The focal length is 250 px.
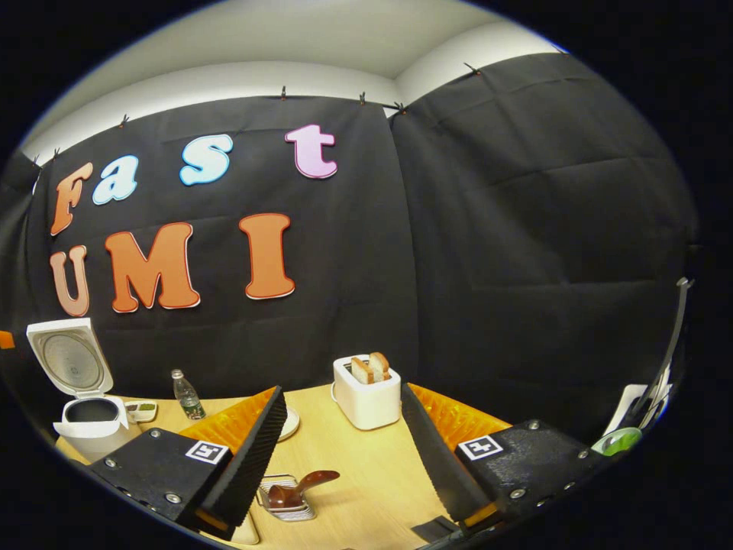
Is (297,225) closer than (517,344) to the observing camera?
No

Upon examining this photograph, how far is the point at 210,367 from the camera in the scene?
0.651 metres

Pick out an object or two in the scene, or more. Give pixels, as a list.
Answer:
- small dish (141, 411)
- open cooker (92, 428)
- holder (297, 513)

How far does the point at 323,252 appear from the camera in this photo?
2.689ft

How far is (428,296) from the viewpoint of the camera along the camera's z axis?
89.5cm

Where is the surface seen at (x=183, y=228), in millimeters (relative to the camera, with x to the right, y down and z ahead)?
(-577, -175, 607)

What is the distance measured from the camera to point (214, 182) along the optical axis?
646 mm

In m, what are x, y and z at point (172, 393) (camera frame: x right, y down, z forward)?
(-0.696, 0.498, 0.575)

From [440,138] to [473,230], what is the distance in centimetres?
43.5

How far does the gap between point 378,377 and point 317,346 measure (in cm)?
37.1

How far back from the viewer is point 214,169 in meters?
0.643

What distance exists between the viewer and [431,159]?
32.62 inches

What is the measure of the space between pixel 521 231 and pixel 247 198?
0.862 meters

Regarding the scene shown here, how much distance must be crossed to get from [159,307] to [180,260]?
19.7 centimetres

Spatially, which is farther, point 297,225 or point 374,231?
point 374,231

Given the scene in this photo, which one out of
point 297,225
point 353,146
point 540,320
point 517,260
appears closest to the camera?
point 540,320

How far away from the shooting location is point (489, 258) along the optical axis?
0.692 m

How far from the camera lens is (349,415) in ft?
1.698
